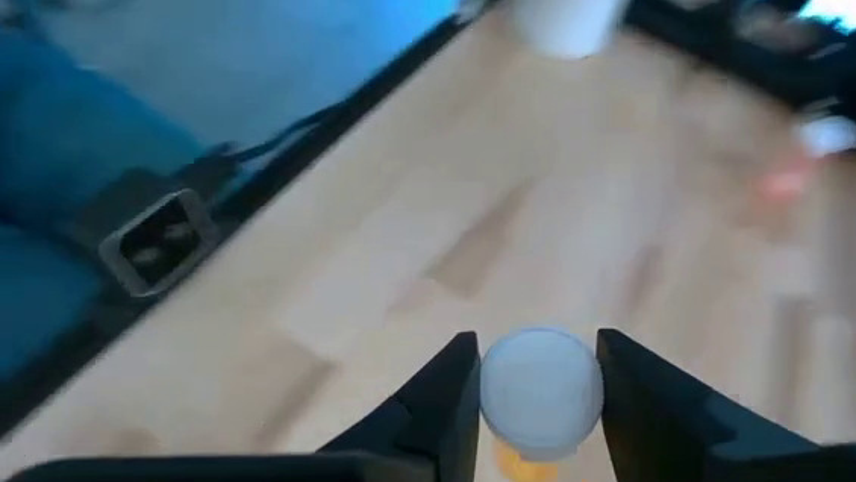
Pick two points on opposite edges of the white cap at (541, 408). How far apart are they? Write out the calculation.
Actual size ≈ 2.6 cm
Endpoints: (541, 328), (541, 461)
Size in pixels = 461 - 328 = 133 px
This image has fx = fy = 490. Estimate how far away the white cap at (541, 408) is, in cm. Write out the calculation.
Distance from the camera = focal length · actual size / size in pixels = 490 · 2.6 / 133 = 9.6 cm
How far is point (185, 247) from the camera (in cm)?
23.8
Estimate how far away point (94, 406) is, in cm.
21.3
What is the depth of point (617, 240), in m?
0.330
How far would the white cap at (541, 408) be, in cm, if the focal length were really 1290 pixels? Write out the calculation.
Distance from the camera = focal length · actual size / size in pixels = 1290 · 2.6 / 133 = 25.2 cm
